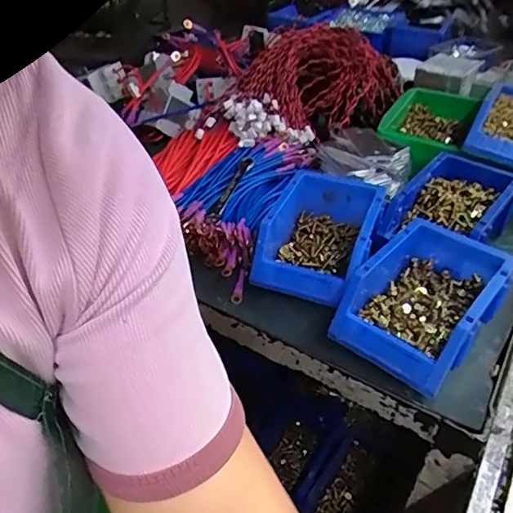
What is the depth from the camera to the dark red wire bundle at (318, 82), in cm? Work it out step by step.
Edges: (236, 84), (402, 84)
Real size across the line of sight ~ 25.4 cm
Size in the image = 402 - 236 = 166 px
Focal length ~ 500 px
Depth = focal length * real size / size in the image = 500 * 25.4 / 166 = 76.5 cm
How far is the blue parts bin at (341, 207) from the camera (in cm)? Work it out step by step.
Edges: (331, 174), (296, 297)
Real size across the line of sight ~ 14.0 cm
Size in the image = sqrt((331 - 296)**2 + (297 - 174)**2) = 128 px
Depth = focal length * real size / size in the image = 500 * 14.0 / 128 = 54.7 cm
